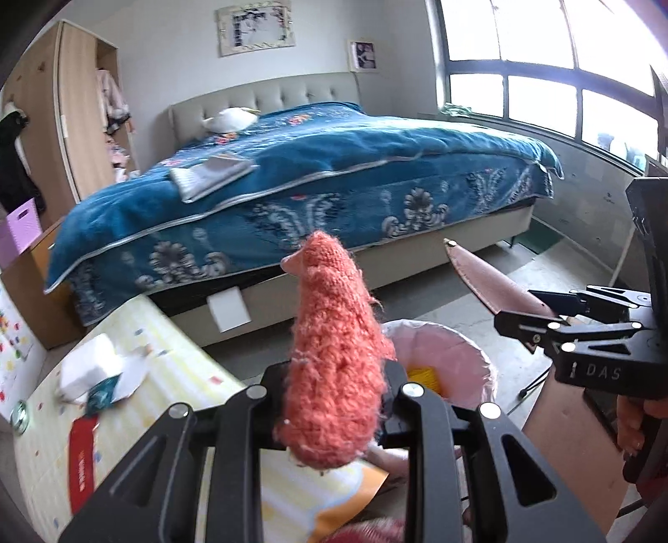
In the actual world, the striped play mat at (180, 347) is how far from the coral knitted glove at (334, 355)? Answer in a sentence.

The straight-line distance between the striped play mat at (180, 347) and the coral knitted glove at (334, 355) is 12.4 inches.

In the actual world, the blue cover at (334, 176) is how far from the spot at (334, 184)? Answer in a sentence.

The straight-line distance between the blue cover at (334, 176) and the spot at (334, 184) is 0.7 inches.

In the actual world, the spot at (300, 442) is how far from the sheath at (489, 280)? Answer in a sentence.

The straight-line distance between the spot at (300, 442) and the sheath at (489, 280) is 6.5 inches.

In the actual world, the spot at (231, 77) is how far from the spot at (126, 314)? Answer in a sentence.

The straight-line distance between the spot at (231, 77) and the spot at (126, 314) is 96.1 inches.

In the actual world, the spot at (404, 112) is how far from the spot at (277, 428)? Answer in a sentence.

The straight-line distance between the spot at (404, 112) and the spot at (277, 428) is 112.5 inches.

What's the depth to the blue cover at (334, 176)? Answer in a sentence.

Looking through the camera, the blue cover at (334, 176) is about 19.4 inches away.

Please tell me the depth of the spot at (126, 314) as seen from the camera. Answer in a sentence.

The distance from the camera to the spot at (126, 314) comes out to 13.4 inches.

